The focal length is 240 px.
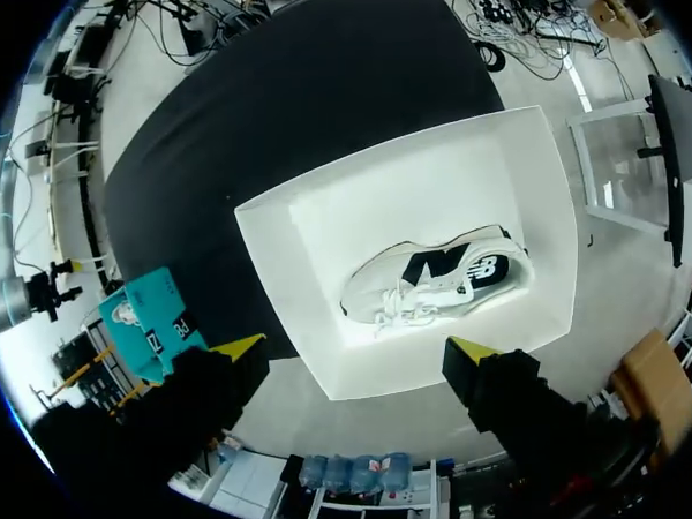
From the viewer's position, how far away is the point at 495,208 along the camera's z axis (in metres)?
0.327

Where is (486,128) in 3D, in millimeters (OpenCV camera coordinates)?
(206, -193, 277)

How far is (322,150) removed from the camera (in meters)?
0.360

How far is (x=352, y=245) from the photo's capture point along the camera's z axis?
39.5 cm

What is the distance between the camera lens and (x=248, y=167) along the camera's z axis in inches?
15.45

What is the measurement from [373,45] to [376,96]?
4.12 inches

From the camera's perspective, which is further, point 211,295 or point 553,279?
point 211,295

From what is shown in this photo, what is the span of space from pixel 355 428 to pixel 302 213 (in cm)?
199.1

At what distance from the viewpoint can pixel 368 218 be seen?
377mm

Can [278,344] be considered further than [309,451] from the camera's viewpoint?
No

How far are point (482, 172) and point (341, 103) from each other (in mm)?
248

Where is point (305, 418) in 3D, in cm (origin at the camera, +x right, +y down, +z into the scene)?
(-36.8, 138.0, 176.4)

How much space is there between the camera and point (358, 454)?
1.861m

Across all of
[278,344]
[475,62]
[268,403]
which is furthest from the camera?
[268,403]

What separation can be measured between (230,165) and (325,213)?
215mm

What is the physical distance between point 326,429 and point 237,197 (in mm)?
2116

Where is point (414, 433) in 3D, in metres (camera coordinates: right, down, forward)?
(0.557, 1.471, 1.600)

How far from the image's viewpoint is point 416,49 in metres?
0.271

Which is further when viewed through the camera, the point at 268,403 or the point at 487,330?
the point at 268,403

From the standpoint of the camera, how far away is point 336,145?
1.159 ft

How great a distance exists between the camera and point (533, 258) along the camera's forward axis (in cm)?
31.5

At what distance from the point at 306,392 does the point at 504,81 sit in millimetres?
2364

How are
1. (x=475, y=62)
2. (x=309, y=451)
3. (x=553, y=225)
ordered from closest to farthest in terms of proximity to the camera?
(x=553, y=225) → (x=475, y=62) → (x=309, y=451)
